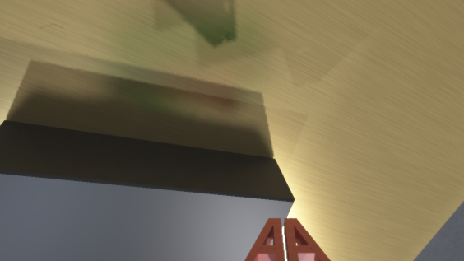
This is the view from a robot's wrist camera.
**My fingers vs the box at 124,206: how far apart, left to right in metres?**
left 0.053

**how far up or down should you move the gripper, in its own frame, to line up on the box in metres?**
up 0.006

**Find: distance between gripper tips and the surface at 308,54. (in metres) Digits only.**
0.066

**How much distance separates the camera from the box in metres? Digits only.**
0.116

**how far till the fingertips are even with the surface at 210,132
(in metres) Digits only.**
0.038

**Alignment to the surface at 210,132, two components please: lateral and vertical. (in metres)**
left 0.028, up 0.012

